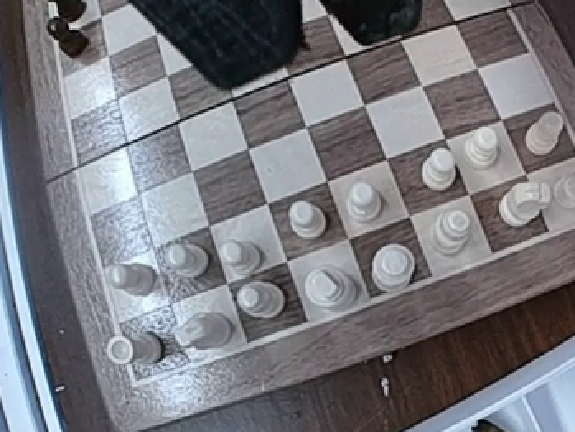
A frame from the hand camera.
depth to pixel [172, 200] (millimeters): 278
pixel [420, 159] camera distance (millimeters): 262
measured depth of pixel [266, 385] (millimeters): 254
measured depth of pixel [145, 144] (millimeters): 287
pixel [320, 177] distance from viewpoint (millimeters): 268
pixel [185, 203] z-depth (millimeters): 277
pixel [467, 394] observed depth (millimeters): 260
